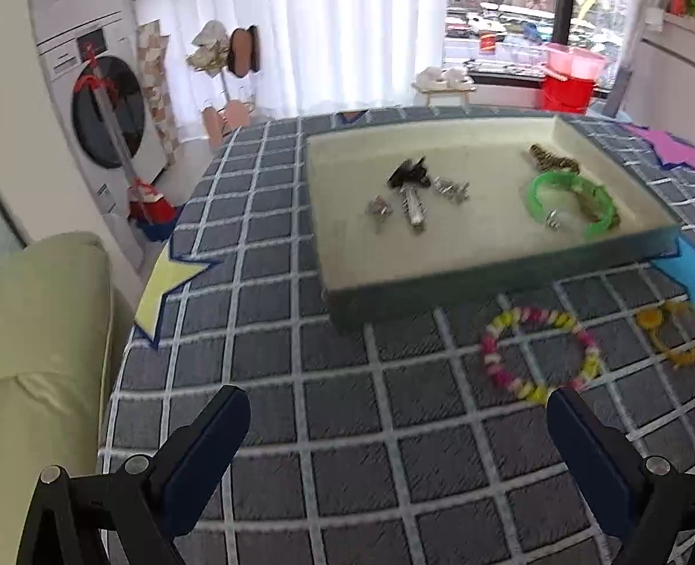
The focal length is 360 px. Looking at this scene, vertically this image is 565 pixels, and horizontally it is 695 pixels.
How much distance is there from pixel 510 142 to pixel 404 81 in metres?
1.573

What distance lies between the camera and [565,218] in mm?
250

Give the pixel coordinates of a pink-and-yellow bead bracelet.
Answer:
(539, 354)

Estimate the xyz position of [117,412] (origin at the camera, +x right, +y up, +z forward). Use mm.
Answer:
(-151, -81, 185)

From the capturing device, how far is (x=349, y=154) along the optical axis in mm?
338

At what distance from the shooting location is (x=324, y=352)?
7.88 inches

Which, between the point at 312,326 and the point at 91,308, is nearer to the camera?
the point at 312,326

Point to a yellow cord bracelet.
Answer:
(673, 333)

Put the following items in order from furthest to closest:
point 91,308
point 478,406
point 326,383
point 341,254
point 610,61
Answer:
point 610,61 > point 91,308 > point 341,254 > point 326,383 > point 478,406

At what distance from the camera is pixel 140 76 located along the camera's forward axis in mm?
1289

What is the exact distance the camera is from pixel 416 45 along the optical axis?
1475 millimetres

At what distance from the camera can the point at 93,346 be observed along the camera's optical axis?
1.229 ft

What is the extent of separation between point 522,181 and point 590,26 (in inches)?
85.45

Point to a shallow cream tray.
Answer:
(336, 261)

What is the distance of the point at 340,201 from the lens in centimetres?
29.1

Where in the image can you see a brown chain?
[554,158]

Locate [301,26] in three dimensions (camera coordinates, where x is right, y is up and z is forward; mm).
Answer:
(-270, 1236, 1410)

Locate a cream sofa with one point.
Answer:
[29,342]

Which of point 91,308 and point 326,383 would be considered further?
point 91,308

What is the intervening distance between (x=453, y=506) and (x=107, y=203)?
1509 mm

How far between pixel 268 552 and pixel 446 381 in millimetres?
127

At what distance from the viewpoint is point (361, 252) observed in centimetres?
24.7

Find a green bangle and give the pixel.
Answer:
(568, 197)
